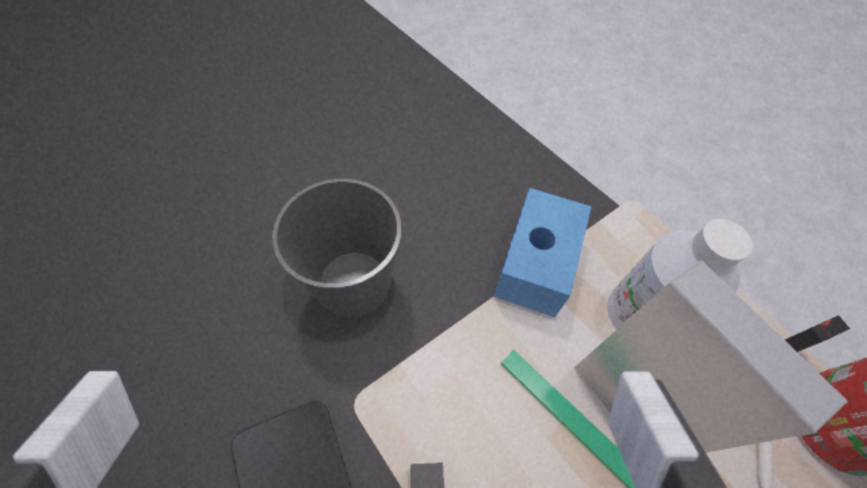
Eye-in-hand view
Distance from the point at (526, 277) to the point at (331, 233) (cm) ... 17
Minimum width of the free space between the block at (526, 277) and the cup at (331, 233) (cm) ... 8
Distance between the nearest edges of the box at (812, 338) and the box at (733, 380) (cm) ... 12
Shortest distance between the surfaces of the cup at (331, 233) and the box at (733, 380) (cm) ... 15
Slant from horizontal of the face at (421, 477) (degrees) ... 0
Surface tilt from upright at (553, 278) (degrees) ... 90
